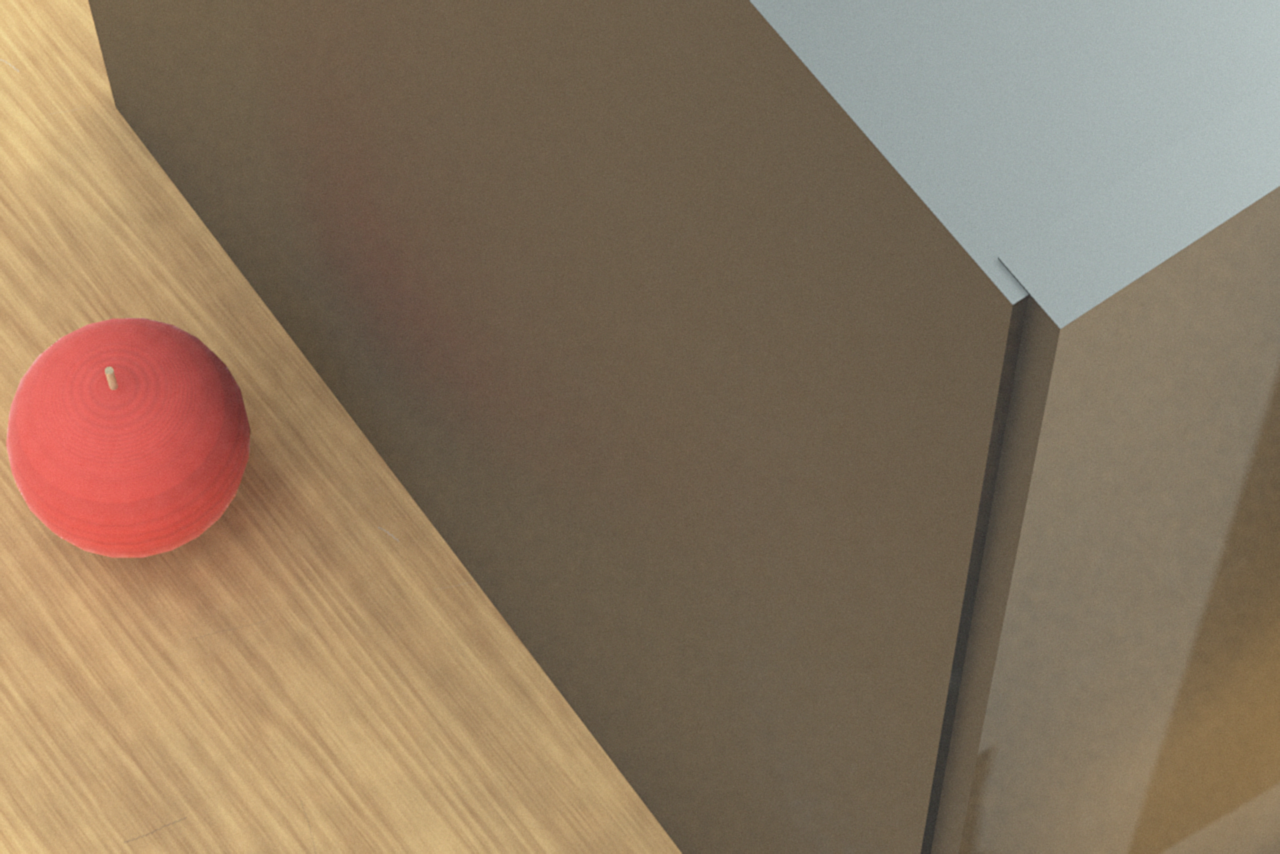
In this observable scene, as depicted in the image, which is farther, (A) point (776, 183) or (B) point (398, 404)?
(B) point (398, 404)

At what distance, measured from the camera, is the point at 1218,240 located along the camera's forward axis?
642mm

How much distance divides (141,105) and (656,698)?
29.1 centimetres

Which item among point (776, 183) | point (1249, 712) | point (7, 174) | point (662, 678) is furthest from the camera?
point (7, 174)

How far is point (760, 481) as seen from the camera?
817mm

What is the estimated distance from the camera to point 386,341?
1.061 m

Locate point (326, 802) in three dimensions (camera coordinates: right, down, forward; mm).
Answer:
(-94, 113, 1106)

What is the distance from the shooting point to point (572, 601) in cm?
103.9

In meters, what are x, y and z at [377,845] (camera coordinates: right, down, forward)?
(-0.078, 0.125, 1.100)

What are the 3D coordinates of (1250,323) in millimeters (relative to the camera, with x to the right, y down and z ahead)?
(114, -19, 689)

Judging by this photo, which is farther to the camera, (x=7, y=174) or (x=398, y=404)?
(x=7, y=174)

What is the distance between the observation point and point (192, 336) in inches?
44.14

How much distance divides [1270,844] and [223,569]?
32.9 centimetres

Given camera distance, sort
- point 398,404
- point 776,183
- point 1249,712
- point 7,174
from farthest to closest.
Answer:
point 7,174
point 398,404
point 1249,712
point 776,183

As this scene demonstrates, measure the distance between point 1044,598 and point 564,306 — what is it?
0.178 meters

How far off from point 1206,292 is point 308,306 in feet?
1.672

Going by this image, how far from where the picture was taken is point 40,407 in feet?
3.600

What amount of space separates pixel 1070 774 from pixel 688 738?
170mm

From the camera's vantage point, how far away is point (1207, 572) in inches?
31.60

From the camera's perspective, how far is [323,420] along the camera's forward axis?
1.164m

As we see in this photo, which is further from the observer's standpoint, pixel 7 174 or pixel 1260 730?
pixel 7 174

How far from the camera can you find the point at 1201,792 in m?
0.963

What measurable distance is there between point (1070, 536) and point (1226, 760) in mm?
248
